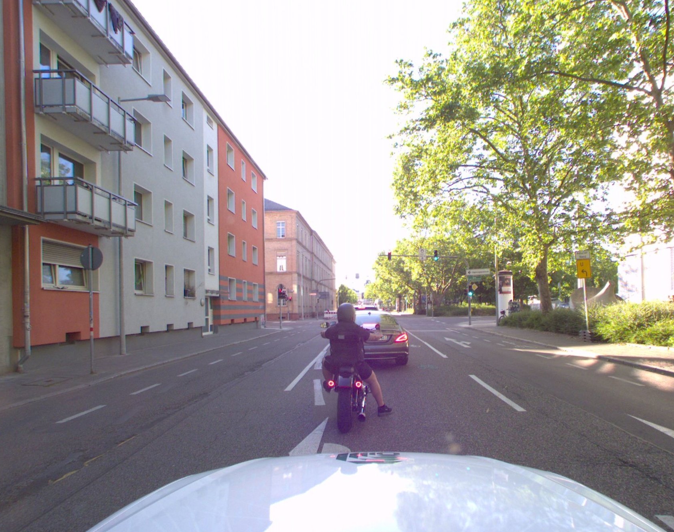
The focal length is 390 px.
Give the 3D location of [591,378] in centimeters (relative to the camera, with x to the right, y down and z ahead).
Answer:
(532, 230, 756)

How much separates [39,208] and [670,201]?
19.6m

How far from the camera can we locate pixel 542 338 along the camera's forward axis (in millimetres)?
16155

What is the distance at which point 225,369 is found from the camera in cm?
1035

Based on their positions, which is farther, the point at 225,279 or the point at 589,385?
the point at 225,279

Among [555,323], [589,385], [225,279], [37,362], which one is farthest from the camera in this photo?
[225,279]

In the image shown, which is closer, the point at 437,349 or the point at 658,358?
the point at 658,358

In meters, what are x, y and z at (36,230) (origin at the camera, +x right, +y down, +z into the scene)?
(-7.67, -0.83, 10.70)

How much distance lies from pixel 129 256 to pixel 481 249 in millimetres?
43820

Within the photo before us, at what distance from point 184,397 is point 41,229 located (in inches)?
276

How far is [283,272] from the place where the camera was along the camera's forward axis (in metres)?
49.3

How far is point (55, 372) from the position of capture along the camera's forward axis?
1016cm

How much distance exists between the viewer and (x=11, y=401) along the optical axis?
7410 mm

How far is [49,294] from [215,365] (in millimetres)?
4692

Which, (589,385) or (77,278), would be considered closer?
(589,385)

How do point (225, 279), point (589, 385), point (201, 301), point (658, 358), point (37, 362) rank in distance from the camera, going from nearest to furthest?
point (589, 385) → point (658, 358) → point (37, 362) → point (201, 301) → point (225, 279)

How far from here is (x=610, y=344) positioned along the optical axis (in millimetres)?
12584

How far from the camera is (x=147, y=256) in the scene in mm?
15715

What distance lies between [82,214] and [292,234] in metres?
39.0

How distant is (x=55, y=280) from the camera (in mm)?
11630

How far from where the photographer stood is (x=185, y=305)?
18.4 metres

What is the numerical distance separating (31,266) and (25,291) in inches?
29.7

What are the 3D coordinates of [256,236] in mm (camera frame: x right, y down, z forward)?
(-6015, -2130, 30638)
